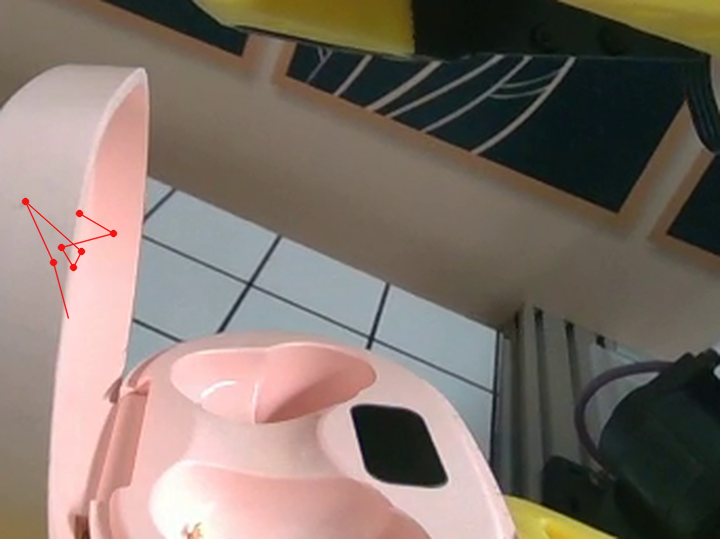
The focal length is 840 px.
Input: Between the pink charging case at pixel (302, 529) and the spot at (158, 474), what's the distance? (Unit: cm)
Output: 1.4cm
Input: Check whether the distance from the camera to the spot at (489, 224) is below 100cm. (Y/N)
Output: Y
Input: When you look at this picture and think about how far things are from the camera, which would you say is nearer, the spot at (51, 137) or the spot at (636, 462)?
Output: the spot at (51, 137)
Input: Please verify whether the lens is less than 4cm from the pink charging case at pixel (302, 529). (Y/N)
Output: N
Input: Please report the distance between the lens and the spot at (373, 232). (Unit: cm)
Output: 77.0cm
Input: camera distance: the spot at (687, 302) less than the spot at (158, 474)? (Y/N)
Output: N
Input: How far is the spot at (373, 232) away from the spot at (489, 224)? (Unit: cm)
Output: 10.4cm
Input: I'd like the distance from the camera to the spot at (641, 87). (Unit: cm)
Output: 68.2cm
